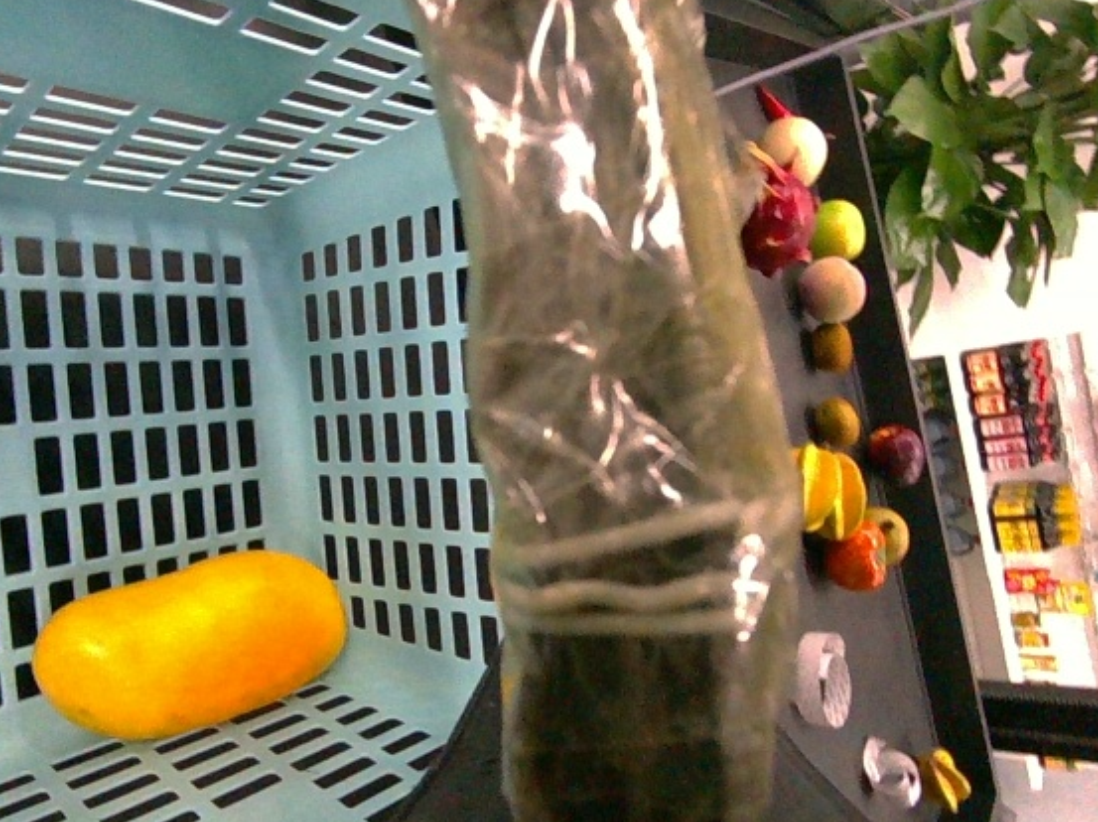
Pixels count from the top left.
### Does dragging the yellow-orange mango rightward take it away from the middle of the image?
no

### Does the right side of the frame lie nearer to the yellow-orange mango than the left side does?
no

